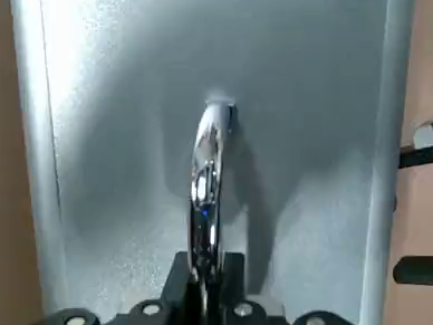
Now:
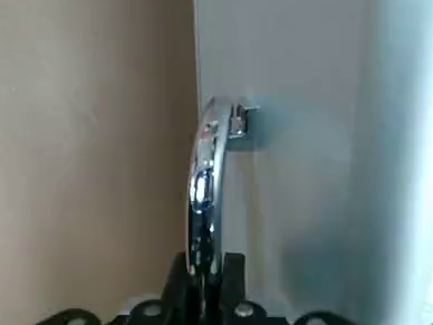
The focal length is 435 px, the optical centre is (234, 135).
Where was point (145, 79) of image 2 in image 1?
out of view
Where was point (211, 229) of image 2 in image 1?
moved
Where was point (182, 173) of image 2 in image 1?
[22, 221]
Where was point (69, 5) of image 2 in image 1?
out of view
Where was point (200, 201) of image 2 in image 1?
moved
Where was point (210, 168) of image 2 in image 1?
moved
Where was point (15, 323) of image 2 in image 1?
out of view
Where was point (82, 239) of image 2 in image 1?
out of view
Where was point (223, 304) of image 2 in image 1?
on the gripper
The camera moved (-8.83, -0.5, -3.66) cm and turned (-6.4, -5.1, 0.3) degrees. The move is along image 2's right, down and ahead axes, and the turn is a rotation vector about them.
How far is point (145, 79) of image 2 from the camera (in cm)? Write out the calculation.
Match in image 1: out of view, so can't triangulate
Depth ≈ 36.8 cm
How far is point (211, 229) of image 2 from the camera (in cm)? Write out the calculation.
Match in image 1: it moved, so can't triangulate
Depth ≈ 13.0 cm
